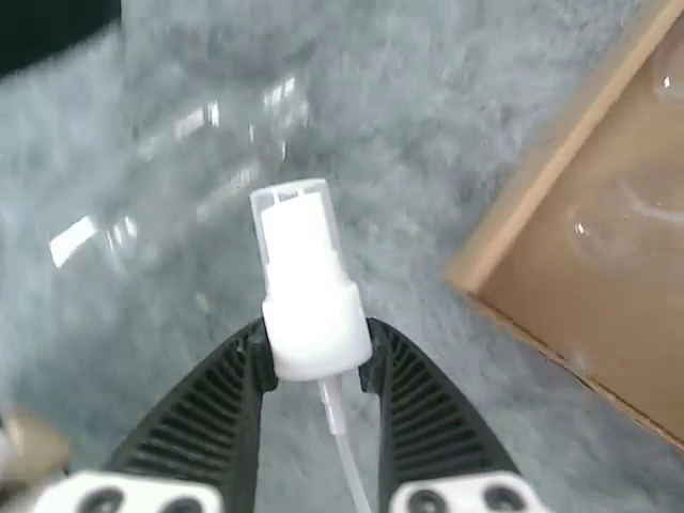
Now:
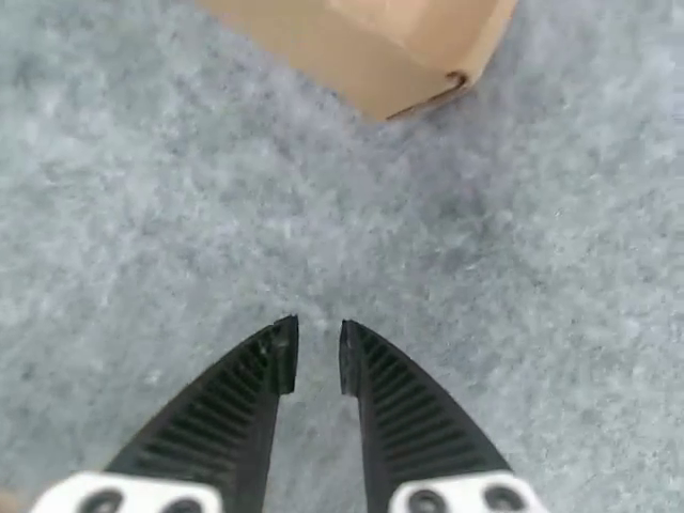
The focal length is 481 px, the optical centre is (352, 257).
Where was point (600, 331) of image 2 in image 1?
out of view
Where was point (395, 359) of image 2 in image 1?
on the gripper
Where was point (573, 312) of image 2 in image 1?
out of view
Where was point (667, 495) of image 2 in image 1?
out of view
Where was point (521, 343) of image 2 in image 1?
out of view
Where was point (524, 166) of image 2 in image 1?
out of view
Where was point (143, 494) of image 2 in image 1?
on the gripper
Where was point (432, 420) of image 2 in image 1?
on the gripper
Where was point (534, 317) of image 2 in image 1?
out of view
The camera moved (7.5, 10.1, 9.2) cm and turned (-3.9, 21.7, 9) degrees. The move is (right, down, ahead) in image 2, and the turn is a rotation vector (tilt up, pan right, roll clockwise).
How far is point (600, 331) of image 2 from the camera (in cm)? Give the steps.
Same point in image 1: out of view, so can't triangulate
Estimated depth ≈ 19.9 cm
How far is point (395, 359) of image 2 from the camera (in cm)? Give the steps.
Same point in image 1: it moves with the camera, so can't triangulate
Estimated depth ≈ 11.3 cm
